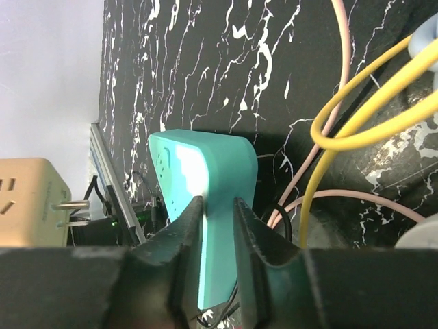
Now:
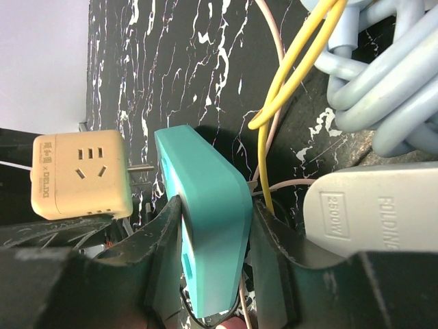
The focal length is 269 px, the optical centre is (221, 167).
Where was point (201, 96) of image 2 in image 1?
[234, 100]
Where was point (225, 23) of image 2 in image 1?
[269, 14]
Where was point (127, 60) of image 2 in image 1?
[145, 58]
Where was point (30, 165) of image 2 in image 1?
hidden
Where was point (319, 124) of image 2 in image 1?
[404, 140]
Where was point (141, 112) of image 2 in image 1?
[159, 114]
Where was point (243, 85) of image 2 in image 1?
[291, 88]
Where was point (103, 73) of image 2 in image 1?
[118, 72]
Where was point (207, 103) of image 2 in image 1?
[242, 108]
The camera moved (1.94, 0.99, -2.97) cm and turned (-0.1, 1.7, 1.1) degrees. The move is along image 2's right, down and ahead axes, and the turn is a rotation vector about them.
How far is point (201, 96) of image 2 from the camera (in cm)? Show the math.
In image 1: (234, 100)
Lens distortion: small
With the camera's turn undone = (234, 100) rotated by (0.1, -1.7, -1.1) degrees = (225, 99)
Shift in x = 225 - 201 = 24 px
Pixels from centre = 225 - 221 = 4 px
Depth = (focal length · move right - pixels from centre · move ahead) / shift = (269 · 1.94 - 4 · (-2.97)) / 24 = (521.86 - (-11.88)) / 24 = 533.74 / 24 = 22.2 cm
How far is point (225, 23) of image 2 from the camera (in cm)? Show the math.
In image 1: (269, 14)
Lens distortion: small
With the camera's turn undone = (269, 14) rotated by (0.1, -1.7, -1.1) degrees = (258, 13)
Shift in x = 258 - 225 = 33 px
Pixels from centre = 258 - 221 = 37 px
Depth = (focal length · move right - pixels from centre · move ahead) / shift = (269 · 1.94 - 37 · (-2.97)) / 33 = (521.86 - (-109.89)) / 33 = 631.75 / 33 = 19.1 cm
